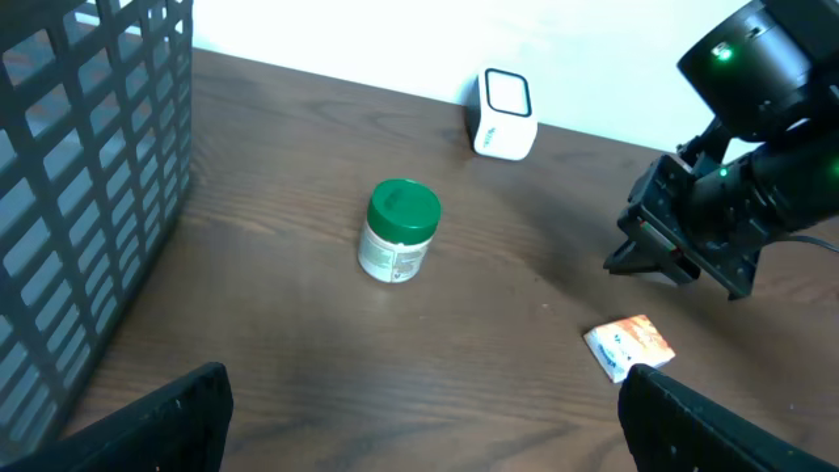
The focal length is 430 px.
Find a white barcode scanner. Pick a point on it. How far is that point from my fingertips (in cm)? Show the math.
Where the fingertips would meet: pixel (418, 387), depth ≈ 9.5 cm
White barcode scanner: pixel (502, 123), depth ≈ 58.9 cm
Forward = object depth - fingertip depth = 58.9 - 9.5 = 49.4 cm
Right of the fingertips ≈ 11.2 cm
Down from the fingertips ≈ -19.0 cm
Straight-line distance = sqrt(forward^2 + right^2 + down^2) = sqrt(49.4^2 + 11.2^2 + (-19.0)^2) = 54.1 cm
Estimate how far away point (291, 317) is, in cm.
37.1
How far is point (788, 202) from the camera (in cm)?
23.7
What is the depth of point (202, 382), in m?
0.087
